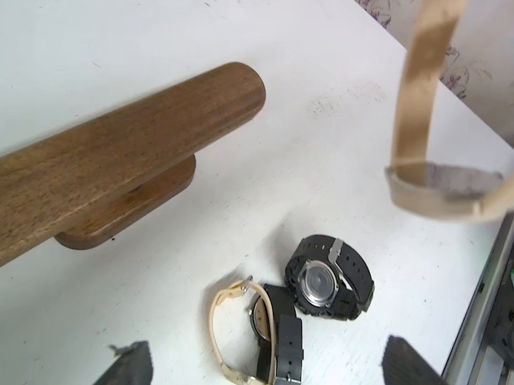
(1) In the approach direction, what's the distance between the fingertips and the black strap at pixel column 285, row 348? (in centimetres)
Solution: The black strap at pixel column 285, row 348: 9.2 centimetres.
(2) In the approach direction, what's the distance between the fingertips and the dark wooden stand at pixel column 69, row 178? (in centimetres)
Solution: The dark wooden stand at pixel column 69, row 178: 10.5 centimetres.
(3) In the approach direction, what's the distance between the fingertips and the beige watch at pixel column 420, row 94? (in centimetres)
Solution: The beige watch at pixel column 420, row 94: 3.6 centimetres.
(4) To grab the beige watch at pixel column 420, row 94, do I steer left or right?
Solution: Right!
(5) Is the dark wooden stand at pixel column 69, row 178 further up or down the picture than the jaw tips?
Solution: The dark wooden stand at pixel column 69, row 178 is further up in the picture.
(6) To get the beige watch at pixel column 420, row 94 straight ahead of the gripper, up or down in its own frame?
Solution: It's up.
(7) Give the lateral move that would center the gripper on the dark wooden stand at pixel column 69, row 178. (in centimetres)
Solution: 11.9 centimetres left, approximately.
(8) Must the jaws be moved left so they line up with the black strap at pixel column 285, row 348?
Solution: nope
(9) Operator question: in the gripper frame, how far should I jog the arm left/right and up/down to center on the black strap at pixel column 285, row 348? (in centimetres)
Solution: You'd move 1.2 centimetres right and 12.2 centimetres down.
